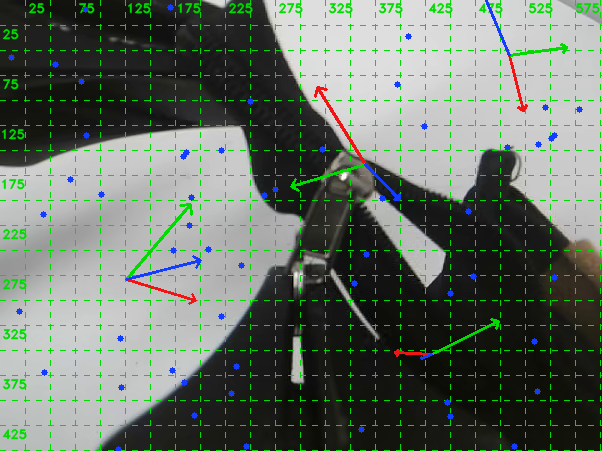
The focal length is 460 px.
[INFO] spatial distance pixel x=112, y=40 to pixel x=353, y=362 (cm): 8
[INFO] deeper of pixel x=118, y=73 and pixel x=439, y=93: pixel x=439, y=93
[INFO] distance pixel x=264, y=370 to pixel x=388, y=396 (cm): 2
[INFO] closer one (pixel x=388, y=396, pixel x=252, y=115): pixel x=388, y=396
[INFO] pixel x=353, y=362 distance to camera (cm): 8
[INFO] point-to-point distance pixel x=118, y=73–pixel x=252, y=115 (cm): 3
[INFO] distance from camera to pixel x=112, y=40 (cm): 9
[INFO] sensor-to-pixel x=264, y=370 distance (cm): 7
